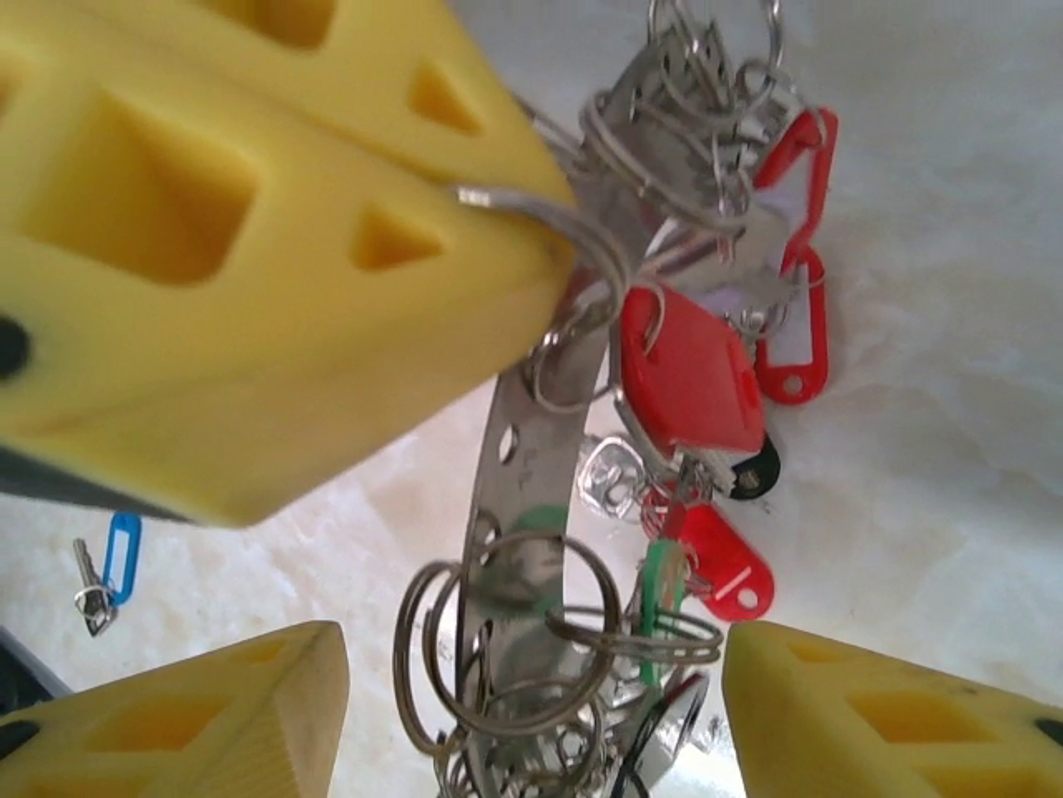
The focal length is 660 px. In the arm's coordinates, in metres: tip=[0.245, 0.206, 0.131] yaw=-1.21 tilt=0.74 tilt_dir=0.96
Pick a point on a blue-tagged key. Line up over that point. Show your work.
Blue-tagged key: pixel (110, 562)
Going straight down, the gripper lands at: (706, 572)
Error right in the picture ≈ -0.298 m
Error up in the picture ≈ -0.009 m
Picture right, in the arm's axes = (cos(yaw), sin(yaw)) = (cos(-1.21), sin(-1.21)) = (0.353, -0.936)
Picture up, in the arm's axes = (-sin(yaw), cos(yaw)) = (0.936, 0.353)
Move = error right × picture right + error up × picture up = -0.298 × (0.353, -0.936) + (-0.009) × (0.936, 0.353) = (-0.114, 0.276) m
Target = tip + move = (0.245, 0.206) + (-0.114, 0.276) = (0.131, 0.482) m
Length of the move = √((-0.114)² + 0.276²) = 0.299 m
Lined up already (within 0.02 m)? 0.299 ≥ 0.02, so no
